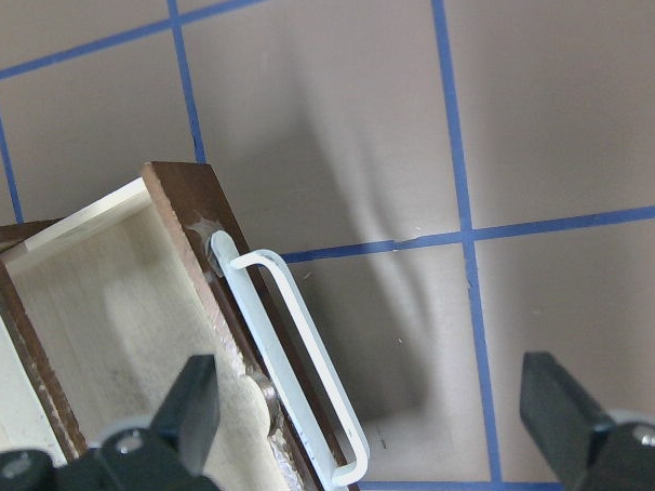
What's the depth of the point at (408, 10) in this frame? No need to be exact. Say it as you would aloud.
three hundred eighty-seven millimetres
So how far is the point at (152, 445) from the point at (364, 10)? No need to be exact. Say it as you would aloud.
three hundred seventy-six millimetres
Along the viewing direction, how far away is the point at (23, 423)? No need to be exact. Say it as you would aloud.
two hundred eighty-one millimetres
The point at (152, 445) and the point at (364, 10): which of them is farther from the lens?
the point at (364, 10)
